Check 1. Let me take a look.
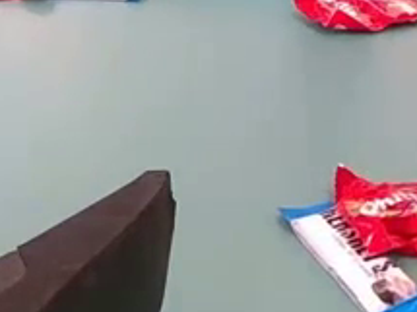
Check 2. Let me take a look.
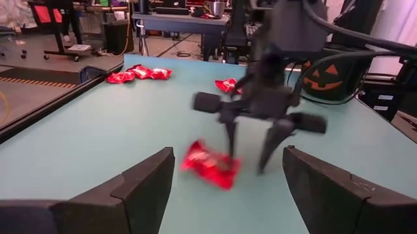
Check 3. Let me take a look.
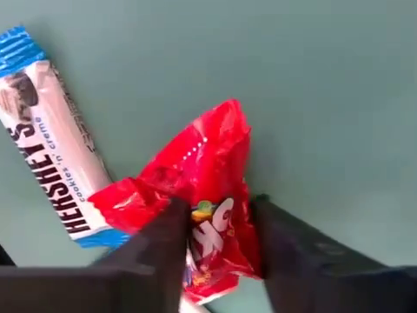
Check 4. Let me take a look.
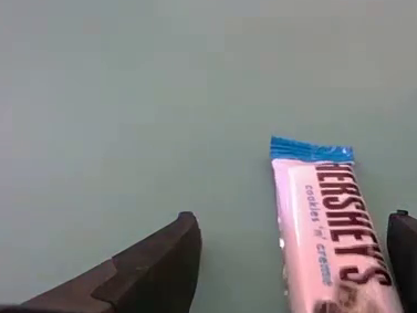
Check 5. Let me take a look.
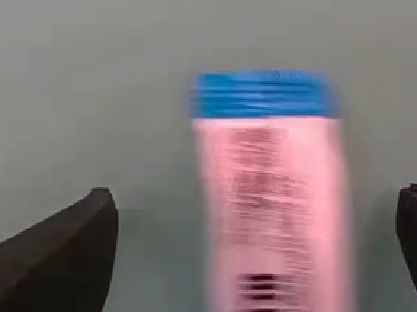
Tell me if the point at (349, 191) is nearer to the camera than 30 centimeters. Yes
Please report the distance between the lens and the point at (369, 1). Looks like 12.7 centimeters.
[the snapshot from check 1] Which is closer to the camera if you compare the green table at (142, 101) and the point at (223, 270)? The point at (223, 270) is in front.
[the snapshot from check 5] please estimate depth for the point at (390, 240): Depth: 12.0 centimeters.
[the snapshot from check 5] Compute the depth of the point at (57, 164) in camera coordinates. Roughly 12.3 centimeters.
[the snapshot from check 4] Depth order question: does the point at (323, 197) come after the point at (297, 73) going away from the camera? No
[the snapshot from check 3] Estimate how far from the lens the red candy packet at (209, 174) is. It's about 9.0 centimeters away.
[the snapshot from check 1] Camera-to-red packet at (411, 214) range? About 32.5 centimeters.
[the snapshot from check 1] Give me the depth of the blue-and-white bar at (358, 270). 30.1 centimeters.
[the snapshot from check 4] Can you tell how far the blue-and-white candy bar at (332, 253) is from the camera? 9.4 centimeters from the camera.
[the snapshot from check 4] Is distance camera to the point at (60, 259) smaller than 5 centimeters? No
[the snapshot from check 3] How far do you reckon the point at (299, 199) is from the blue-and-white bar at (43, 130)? About 10.7 centimeters apart.
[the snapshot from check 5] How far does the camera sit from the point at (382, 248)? It's 12.0 centimeters away.
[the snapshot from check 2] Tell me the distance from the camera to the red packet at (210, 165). Roughly 30.4 centimeters from the viewpoint.
